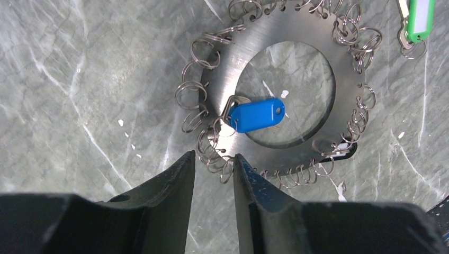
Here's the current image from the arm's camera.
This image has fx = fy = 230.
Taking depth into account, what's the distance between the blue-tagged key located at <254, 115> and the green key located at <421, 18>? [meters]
The distance is about 0.161 meters.

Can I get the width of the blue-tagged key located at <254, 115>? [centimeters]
2.2 centimeters or so.

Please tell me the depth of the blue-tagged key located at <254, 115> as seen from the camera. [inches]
Maybe 6.9 inches.

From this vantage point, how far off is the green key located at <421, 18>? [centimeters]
18.6 centimeters.

